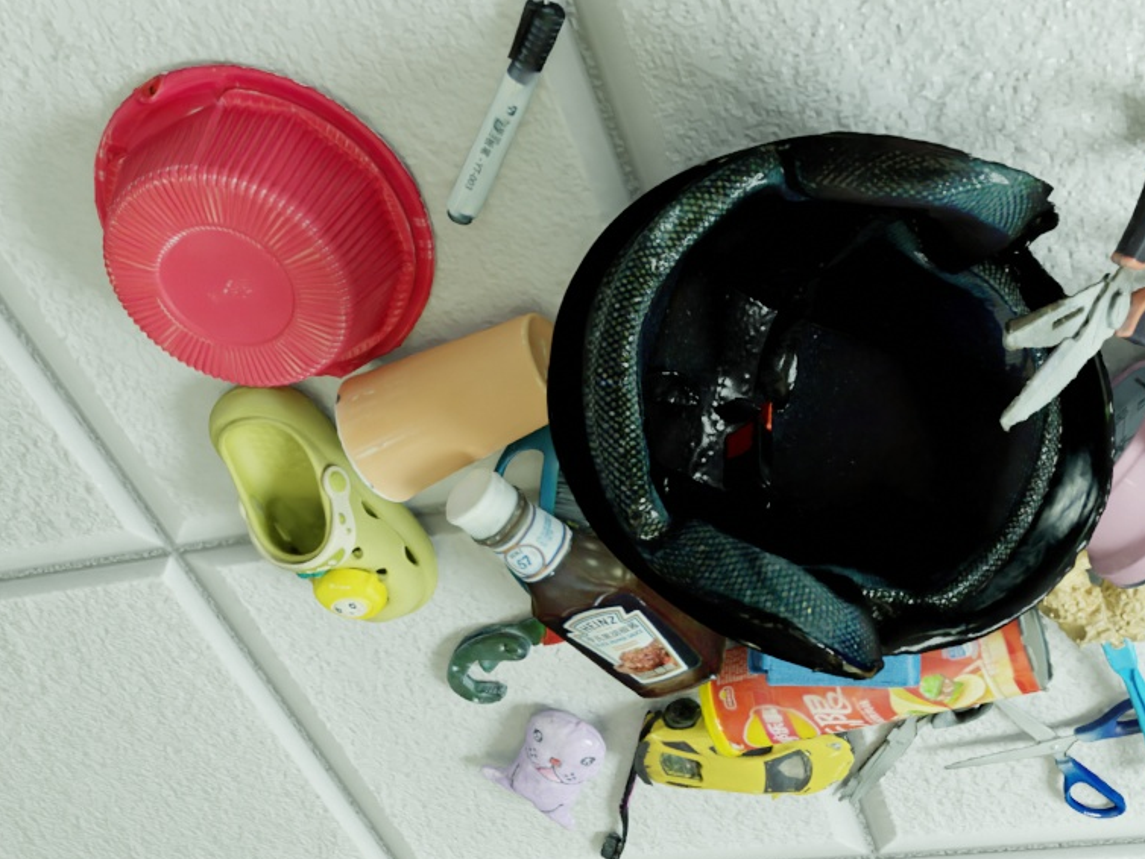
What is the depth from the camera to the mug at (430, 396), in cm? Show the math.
Edges: (337, 434), (549, 356)
Physical span across the view ≈ 12.8 cm
Span in the image = √((549 − 337)² + (434 − 356)²) = 226 px
Focal length ≈ 1390 px
Distance = focal length × physical span ÷ span in the image = 1390 × 12.8 ÷ 226 = 78.7 cm
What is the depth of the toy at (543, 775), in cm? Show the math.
Edges: (483, 767), (571, 825)
Physical span across the view ≈ 7.7 cm
Span in the image = √((571 − 483)² + (825 − 767)²) = 105 px
Distance = focal length × physical span ÷ span in the image = 1390 × 7.7 ÷ 105 = 101.9 cm
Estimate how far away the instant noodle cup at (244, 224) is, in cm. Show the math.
Edges: (100, 224), (431, 224)
Physical span across the view ≈ 17.7 cm
Span in the image = 431 − 100 = 331 px
Distance = focal length × physical span ÷ span in the image = 1390 × 17.7 ÷ 331 = 74.3 cm
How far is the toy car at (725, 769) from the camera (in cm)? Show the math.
Edges: (639, 733), (847, 775)
Physical span across the view ≈ 14.9 cm
Span in the image = √((847 − 639)² + (775 − 733)²) = 212 px
Distance = focal length × physical span ÷ span in the image = 1390 × 14.9 ÷ 212 = 97.7 cm
